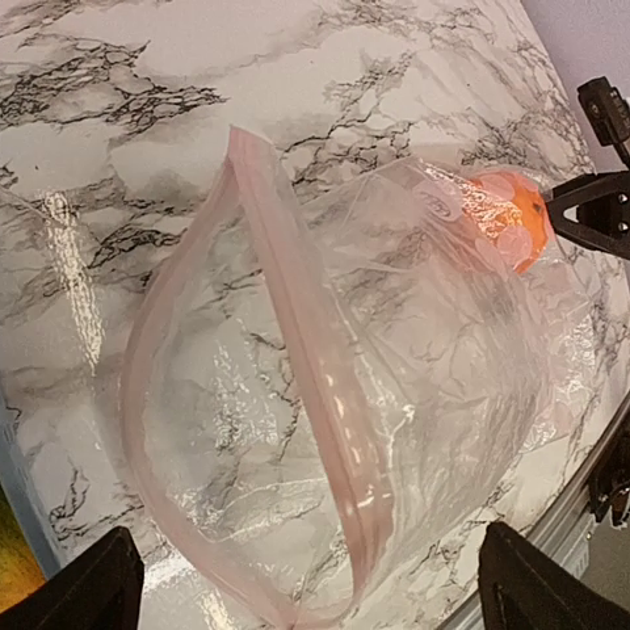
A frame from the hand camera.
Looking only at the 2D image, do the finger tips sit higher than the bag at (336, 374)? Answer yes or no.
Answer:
no
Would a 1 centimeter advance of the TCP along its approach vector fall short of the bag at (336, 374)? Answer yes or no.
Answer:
yes
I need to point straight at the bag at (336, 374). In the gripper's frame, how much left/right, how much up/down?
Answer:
0.6 cm to the right and 3.6 cm up
